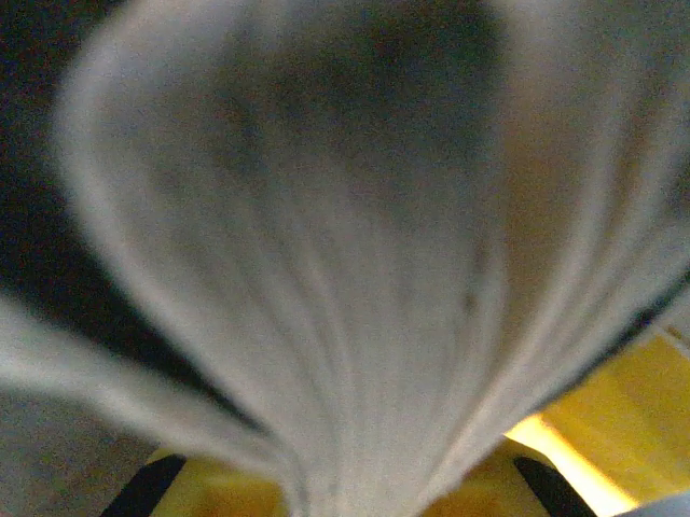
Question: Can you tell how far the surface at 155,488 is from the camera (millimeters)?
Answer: around 56 millimeters

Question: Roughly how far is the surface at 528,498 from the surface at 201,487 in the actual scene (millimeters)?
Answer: around 44 millimeters

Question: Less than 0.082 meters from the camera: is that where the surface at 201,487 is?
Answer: yes

